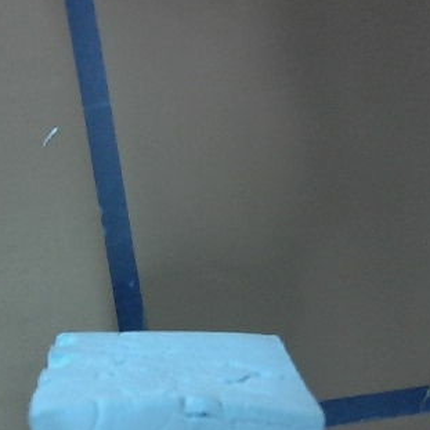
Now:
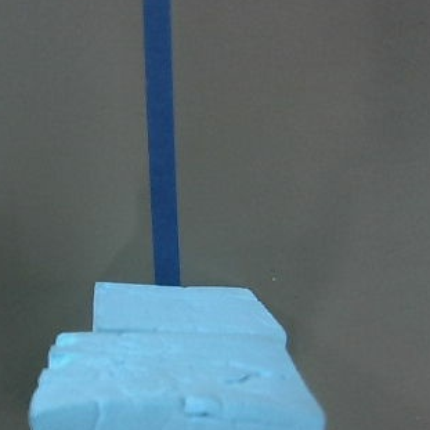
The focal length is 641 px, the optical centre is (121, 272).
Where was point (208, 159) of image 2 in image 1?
out of view
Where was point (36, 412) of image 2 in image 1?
moved
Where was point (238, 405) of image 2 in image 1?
moved
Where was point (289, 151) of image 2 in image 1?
out of view
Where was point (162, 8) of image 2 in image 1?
out of view
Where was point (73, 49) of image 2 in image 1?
out of view
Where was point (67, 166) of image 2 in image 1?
out of view
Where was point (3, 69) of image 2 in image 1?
out of view
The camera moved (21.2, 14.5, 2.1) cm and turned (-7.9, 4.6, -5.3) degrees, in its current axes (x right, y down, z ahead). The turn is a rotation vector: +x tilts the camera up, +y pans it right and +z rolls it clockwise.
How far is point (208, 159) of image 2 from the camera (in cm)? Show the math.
Same point in image 1: out of view, so can't triangulate
Depth by eye ~ 24.2 cm
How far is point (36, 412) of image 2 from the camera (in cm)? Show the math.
Same point in image 1: it moved, so can't triangulate
Depth by eye ~ 13.3 cm
